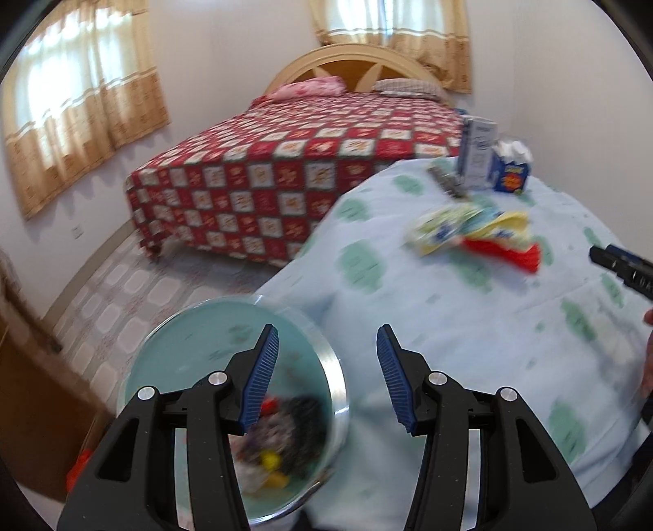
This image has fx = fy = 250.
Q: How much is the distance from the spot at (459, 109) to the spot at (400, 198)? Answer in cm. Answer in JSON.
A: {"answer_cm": 230}
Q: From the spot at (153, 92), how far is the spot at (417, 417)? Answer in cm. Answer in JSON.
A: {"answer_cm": 255}
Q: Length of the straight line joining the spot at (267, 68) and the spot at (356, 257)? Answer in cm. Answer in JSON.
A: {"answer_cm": 285}
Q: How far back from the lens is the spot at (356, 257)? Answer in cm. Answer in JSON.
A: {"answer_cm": 26}
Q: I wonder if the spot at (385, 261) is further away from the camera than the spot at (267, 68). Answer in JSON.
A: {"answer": false}
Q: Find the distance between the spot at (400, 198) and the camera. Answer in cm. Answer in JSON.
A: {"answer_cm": 34}
